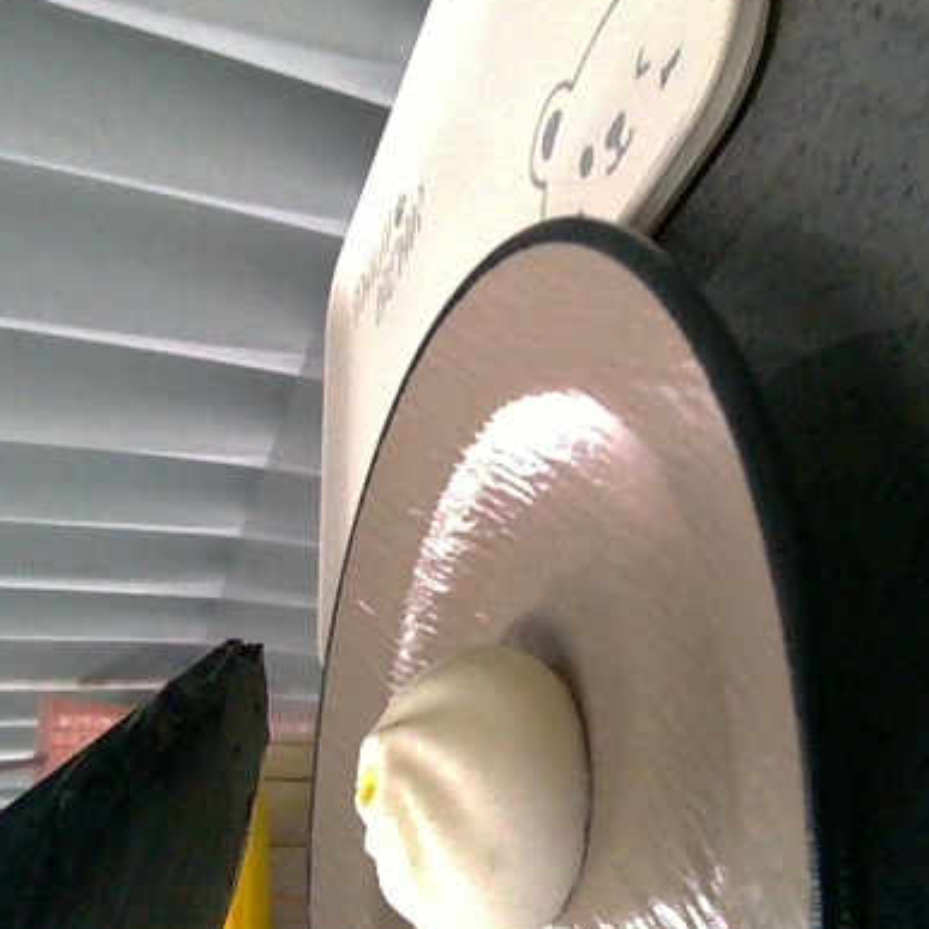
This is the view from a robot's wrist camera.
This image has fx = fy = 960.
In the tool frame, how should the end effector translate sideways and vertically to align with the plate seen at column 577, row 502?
3 millimeters to the left, 39 millimeters down
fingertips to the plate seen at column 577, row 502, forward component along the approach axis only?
around 93 millimeters
